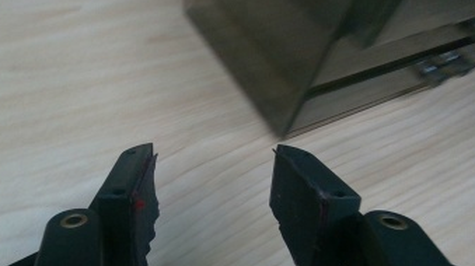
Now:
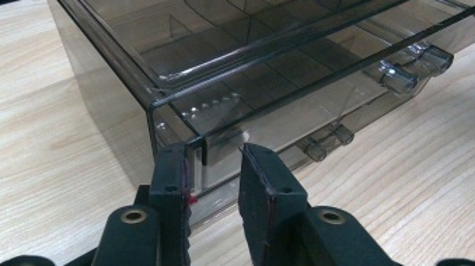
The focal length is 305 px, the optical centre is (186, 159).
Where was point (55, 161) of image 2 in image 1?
[153, 54]
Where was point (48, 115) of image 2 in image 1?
[141, 11]
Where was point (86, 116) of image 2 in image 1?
[181, 17]
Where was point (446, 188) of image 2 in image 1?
out of view
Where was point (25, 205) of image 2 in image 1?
[126, 88]
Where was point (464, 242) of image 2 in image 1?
out of view
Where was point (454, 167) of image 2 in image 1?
out of view
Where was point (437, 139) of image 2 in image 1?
out of view
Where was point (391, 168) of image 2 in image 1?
out of view
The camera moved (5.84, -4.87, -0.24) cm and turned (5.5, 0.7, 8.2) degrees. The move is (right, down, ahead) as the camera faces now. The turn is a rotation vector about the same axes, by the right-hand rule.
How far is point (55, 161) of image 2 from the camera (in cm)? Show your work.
Match in image 1: (153, 54)
Lens distortion: small
Corrected for the turn = (153, 54) rotated by (-5.5, -0.7, -8.2) degrees = (138, 91)
Shift in x = 138 - 55 = 83 px
Pixels from centre = 138 - 186 = -48 px
Depth = (focal length · move right - pixels from centre · move ahead) / shift = (305 · 5.84 - (-48) · (-0.24)) / 83 = (1781.2 - 11.52) / 83 = 1769.68 / 83 = 21.3 cm
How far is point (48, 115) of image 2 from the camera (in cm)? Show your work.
Match in image 1: (141, 11)
Lens distortion: small
Corrected for the turn = (141, 11) rotated by (-5.5, -0.7, -8.2) degrees = (121, 53)
Shift in x = 121 - 48 = 73 px
Pixels from centre = 121 - 186 = -65 px
Depth = (focal length · move right - pixels from centre · move ahead) / shift = (305 · 5.84 - (-65) · (-0.24)) / 73 = (1781.2 - 15.6) / 73 = 1765.6 / 73 = 24.2 cm
